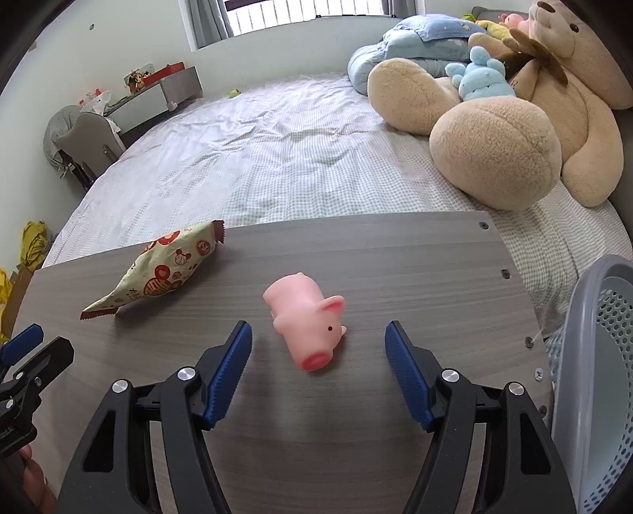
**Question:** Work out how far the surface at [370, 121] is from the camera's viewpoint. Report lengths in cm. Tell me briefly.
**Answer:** Around 53.7 centimeters.

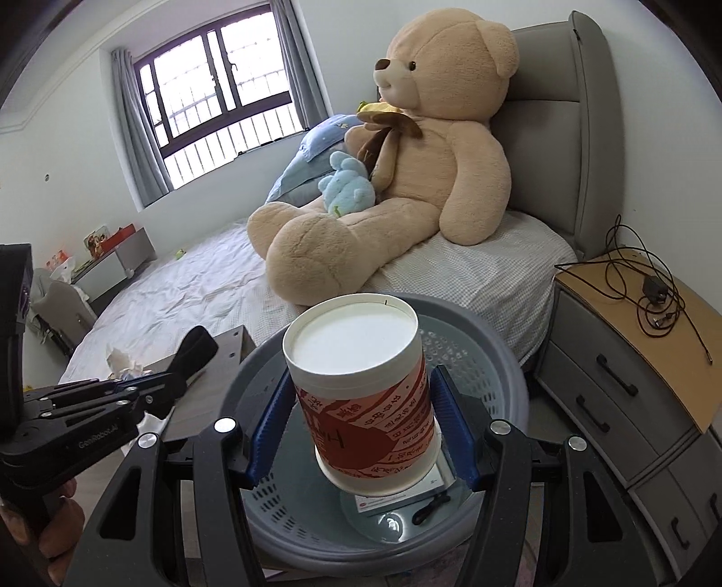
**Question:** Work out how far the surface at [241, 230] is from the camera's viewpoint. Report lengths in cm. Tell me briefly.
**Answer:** Around 135.0 centimeters.

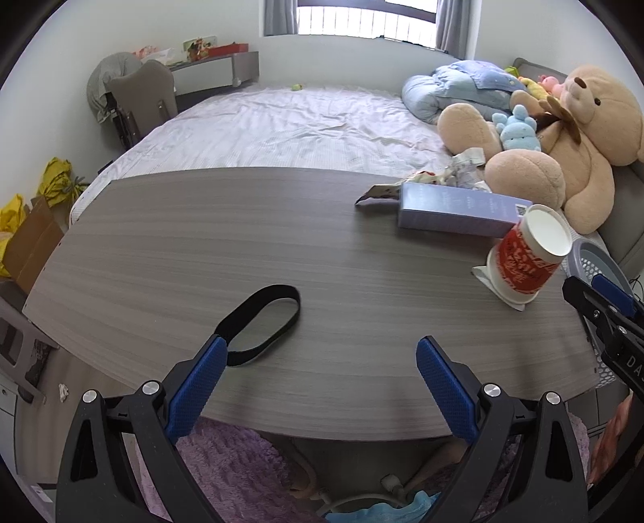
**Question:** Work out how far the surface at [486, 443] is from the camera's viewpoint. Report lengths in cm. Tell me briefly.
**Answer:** Around 4.3 centimeters.

